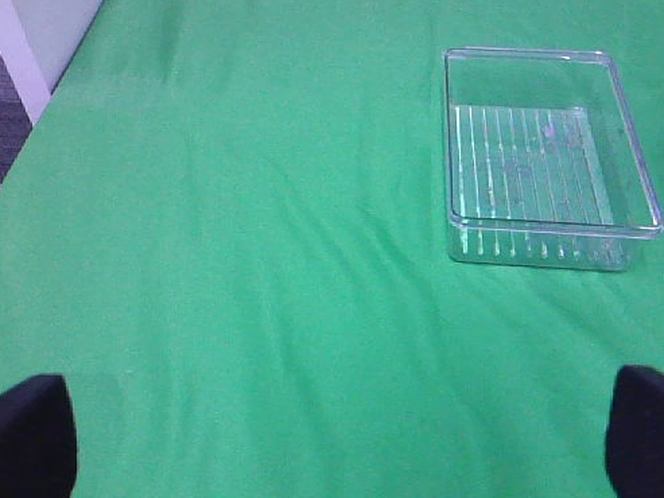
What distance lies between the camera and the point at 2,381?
402 millimetres

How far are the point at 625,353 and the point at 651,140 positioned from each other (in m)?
0.212

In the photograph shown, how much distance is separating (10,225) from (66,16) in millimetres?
225

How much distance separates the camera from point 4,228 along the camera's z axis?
479mm

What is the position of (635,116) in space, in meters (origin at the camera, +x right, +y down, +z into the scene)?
(0.254, -0.111, 0.556)

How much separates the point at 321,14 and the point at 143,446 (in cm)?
45.3

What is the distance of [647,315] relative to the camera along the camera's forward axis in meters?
0.430

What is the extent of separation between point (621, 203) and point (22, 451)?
0.459 metres

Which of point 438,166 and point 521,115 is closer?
point 438,166

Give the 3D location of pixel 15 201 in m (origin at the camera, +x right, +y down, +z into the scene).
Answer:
(-0.232, -0.035, 0.495)

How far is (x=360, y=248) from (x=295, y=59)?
0.232 metres

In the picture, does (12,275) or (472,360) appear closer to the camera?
(472,360)

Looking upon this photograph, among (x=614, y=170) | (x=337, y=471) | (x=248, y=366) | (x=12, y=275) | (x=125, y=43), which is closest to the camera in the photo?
(x=337, y=471)

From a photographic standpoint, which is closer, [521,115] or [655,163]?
[655,163]

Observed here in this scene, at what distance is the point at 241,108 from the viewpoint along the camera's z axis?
1.852 ft

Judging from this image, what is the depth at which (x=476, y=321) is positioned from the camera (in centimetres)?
42.6

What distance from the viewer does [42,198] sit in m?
0.497

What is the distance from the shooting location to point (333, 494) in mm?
358

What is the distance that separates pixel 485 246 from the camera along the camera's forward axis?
44.9 cm

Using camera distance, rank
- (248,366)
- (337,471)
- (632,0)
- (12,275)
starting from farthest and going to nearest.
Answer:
(632,0), (12,275), (248,366), (337,471)

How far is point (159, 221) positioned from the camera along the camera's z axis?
0.482 metres

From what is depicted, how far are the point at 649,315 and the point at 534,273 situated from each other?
76 mm

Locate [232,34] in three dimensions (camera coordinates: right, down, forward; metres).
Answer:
(-0.095, -0.205, 0.635)
